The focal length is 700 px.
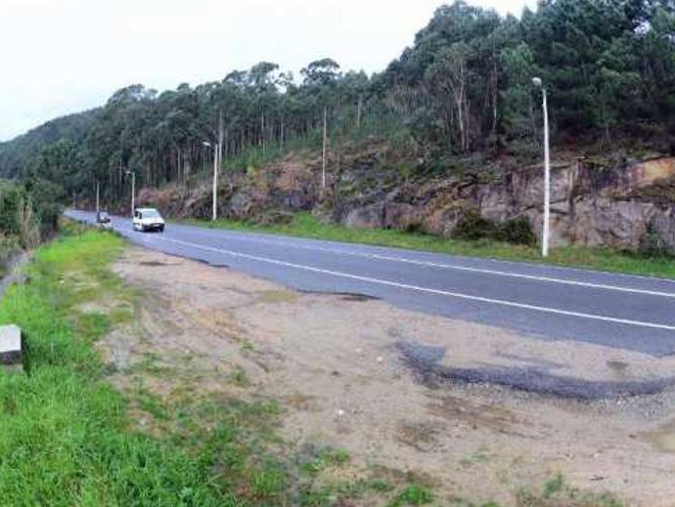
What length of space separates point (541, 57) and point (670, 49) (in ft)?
20.8

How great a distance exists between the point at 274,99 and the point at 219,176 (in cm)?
1457

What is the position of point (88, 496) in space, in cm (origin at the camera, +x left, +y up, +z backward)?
(186, -182, -537)

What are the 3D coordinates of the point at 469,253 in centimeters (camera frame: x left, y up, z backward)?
(-458, 0, -2395)

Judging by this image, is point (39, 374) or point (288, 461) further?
point (39, 374)

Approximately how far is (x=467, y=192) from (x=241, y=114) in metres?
53.2

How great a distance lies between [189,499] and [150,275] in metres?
13.7

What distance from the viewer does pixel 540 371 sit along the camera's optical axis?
8.49 meters

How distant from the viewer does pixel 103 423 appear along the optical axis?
288 inches

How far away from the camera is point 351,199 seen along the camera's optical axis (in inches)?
1577

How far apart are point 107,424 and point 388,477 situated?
10.3 ft

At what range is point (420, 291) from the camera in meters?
14.5

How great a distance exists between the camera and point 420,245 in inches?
1089

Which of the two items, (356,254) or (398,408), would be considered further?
(356,254)

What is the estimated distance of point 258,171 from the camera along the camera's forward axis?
200 ft

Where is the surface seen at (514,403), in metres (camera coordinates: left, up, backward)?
(-1.93, -1.62, -7.50)

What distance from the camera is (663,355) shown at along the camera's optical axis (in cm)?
900

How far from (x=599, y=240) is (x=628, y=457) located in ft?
66.5

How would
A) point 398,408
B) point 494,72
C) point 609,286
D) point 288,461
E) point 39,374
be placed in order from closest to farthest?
point 288,461
point 398,408
point 39,374
point 609,286
point 494,72

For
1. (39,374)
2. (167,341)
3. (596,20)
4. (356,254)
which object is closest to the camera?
(39,374)

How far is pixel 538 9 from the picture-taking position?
36.4m

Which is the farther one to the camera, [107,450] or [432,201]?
[432,201]

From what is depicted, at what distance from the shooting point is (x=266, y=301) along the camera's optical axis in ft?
45.4
